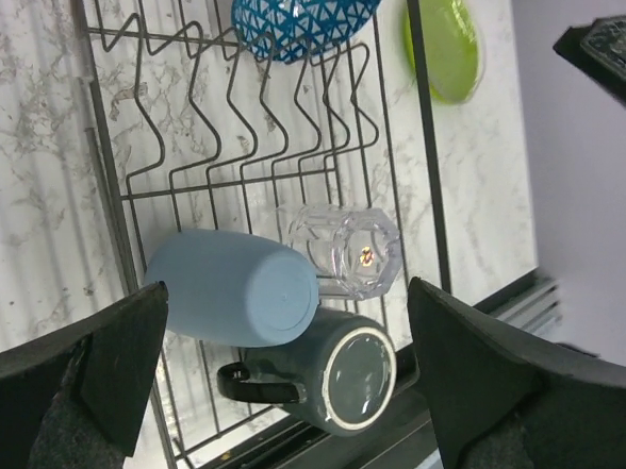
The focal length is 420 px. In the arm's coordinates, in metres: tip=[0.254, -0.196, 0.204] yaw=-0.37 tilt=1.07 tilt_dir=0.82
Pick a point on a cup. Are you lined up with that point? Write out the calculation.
Cup: pixel (244, 290)
Where the gripper would land if lowered vertically: (174, 283)
Gap right in the picture ≈ 0.019 m
Gap up in the picture ≈ -0.004 m
Picture right, in the arm's axes = (cos(yaw), sin(yaw)) = (cos(-0.37), sin(-0.37)) = (0.932, -0.362)
Picture up, in the arm's axes = (-sin(yaw), cos(yaw)) = (0.362, 0.932)
Move = gap right * picture right + gap up * picture up = 0.019 * (0.932, -0.362) + (-0.004) * (0.362, 0.932) = (0.016, -0.011) m
Goal = tip + move = (0.254, -0.196) + (0.016, -0.011) = (0.270, -0.207) m
Distance to move = sqrt(0.016^2 + (-0.011)^2) = 0.019 m
Lined up (within 0.02 m)? 0.019 < 0.02, so yes
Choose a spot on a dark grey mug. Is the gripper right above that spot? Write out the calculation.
Dark grey mug: pixel (331, 377)
Where the gripper would land if lowered vertically: (174, 283)
Gap right in the picture ≈ 0.096 m
Gap up in the picture ≈ -0.063 m
Picture right, in the arm's axes = (cos(yaw), sin(yaw)) = (cos(-0.37), sin(-0.37)) = (0.932, -0.362)
Picture up, in the arm's axes = (-sin(yaw), cos(yaw)) = (0.362, 0.932)
Move = gap right * picture right + gap up * picture up = 0.096 * (0.932, -0.362) + (-0.063) * (0.362, 0.932) = (0.067, -0.093) m
Goal = tip + move = (0.254, -0.196) + (0.067, -0.093) = (0.321, -0.289) m
Distance to move = sqrt(0.067^2 + (-0.093)^2) = 0.115 m
Lined up (within 0.02 m)? 0.115 >= 0.02, so no
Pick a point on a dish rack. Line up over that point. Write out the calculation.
Dish rack: pixel (208, 136)
Where the gripper would land if lowered vertically: (174, 283)
Gap right in the picture ≈ 0.048 m
Gap up in the picture ≈ 0.116 m
Picture right, in the arm's axes = (cos(yaw), sin(yaw)) = (cos(-0.37), sin(-0.37)) = (0.932, -0.362)
Picture up, in the arm's axes = (-sin(yaw), cos(yaw)) = (0.362, 0.932)
Move = gap right * picture right + gap up * picture up = 0.048 * (0.932, -0.362) + 0.116 * (0.362, 0.932) = (0.087, 0.091) m
Goal = tip + move = (0.254, -0.196) + (0.087, 0.091) = (0.341, -0.105) m
Distance to move = sqrt(0.087^2 + 0.091^2) = 0.126 m
Lined up to begin with (within 0.02 m)? 0.126 >= 0.02, so no
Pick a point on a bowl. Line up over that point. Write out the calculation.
Bowl: pixel (296, 19)
Where the gripper would land if lowered vertically: (174, 283)
Gap right in the picture ≈ 0.111 m
Gap up in the picture ≈ 0.219 m
Picture right, in the arm's axes = (cos(yaw), sin(yaw)) = (cos(-0.37), sin(-0.37)) = (0.932, -0.362)
Picture up, in the arm's axes = (-sin(yaw), cos(yaw)) = (0.362, 0.932)
Move = gap right * picture right + gap up * picture up = 0.111 * (0.932, -0.362) + 0.219 * (0.362, 0.932) = (0.183, 0.164) m
Goal = tip + move = (0.254, -0.196) + (0.183, 0.164) = (0.437, -0.032) m
Distance to move = sqrt(0.183^2 + 0.164^2) = 0.246 m
Lined up to begin with (within 0.02 m)? 0.246 >= 0.02, so no
